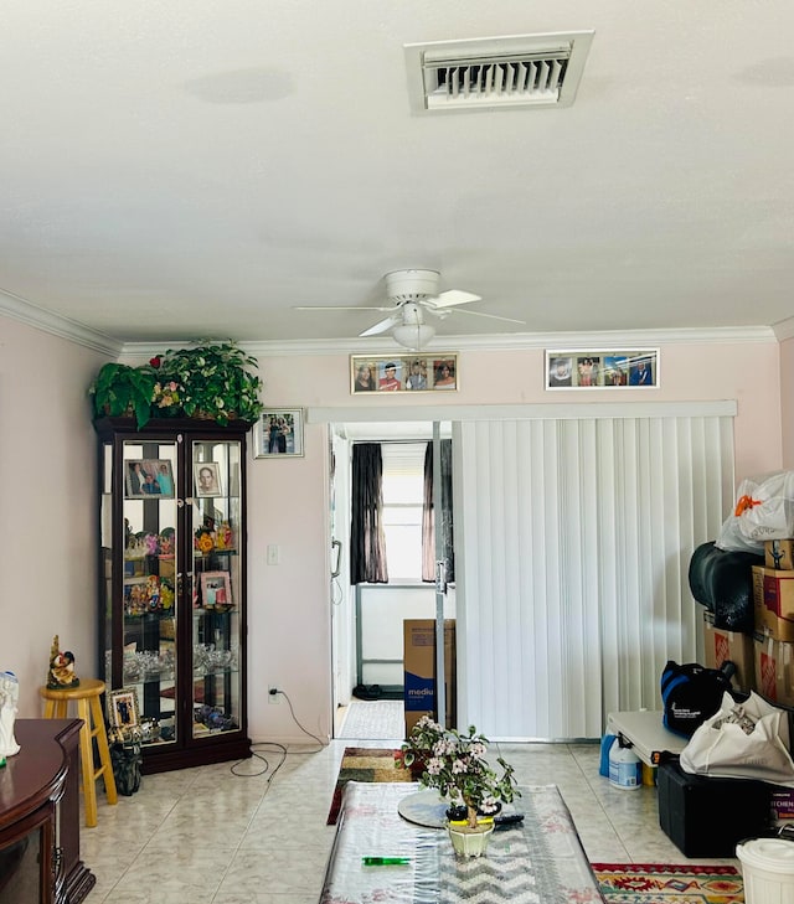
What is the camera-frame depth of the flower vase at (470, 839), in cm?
259.0
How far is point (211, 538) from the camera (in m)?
4.832
